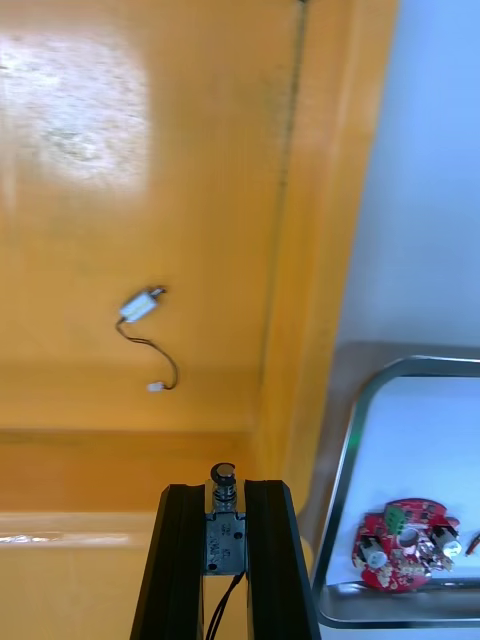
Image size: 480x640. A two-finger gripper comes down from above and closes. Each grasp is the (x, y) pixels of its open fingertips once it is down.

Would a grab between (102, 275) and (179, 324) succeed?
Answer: Yes

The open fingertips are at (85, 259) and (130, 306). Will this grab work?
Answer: No

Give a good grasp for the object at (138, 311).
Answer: [[124, 279], [163, 318]]

